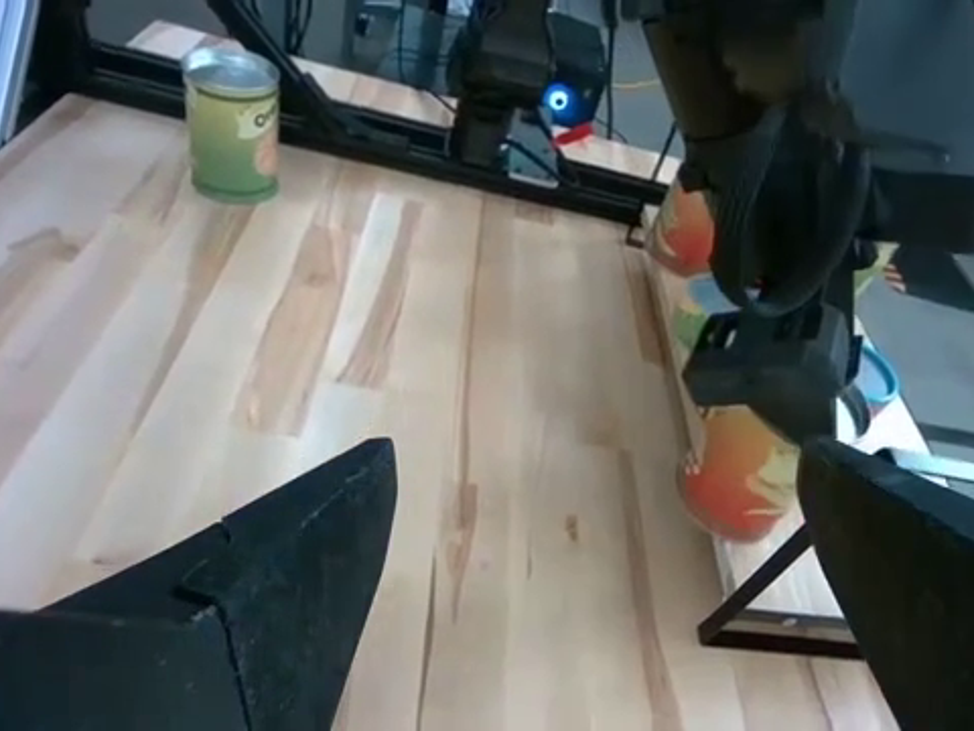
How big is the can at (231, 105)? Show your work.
Physical size: about 11.5 cm
Edge pixels: (231, 49), (231, 202)
Size in the image = 202 - 49 = 153 px
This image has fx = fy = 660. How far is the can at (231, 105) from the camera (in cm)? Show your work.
Depth = focal length * physical size / size in the image = 660 * 11.5 / 153 = 49.6 cm
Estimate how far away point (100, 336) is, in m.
0.412
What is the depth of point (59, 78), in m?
0.572
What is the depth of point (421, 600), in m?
0.354
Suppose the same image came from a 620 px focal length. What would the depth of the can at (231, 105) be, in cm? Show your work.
Depth = focal length * physical size / size in the image = 620 * 11.5 / 153 = 46.6 cm
